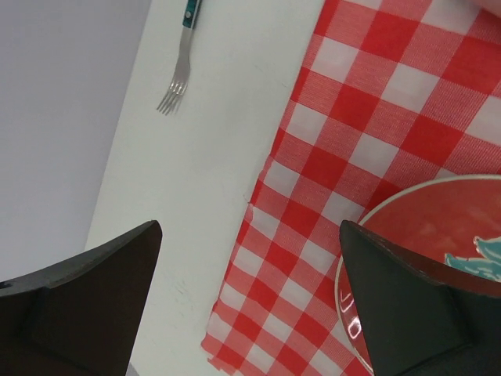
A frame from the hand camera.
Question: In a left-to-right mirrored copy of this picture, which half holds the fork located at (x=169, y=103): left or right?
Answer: right

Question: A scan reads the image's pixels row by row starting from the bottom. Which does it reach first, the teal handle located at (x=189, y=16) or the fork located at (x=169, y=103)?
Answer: the fork

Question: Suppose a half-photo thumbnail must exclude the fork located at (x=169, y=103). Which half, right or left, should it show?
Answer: right

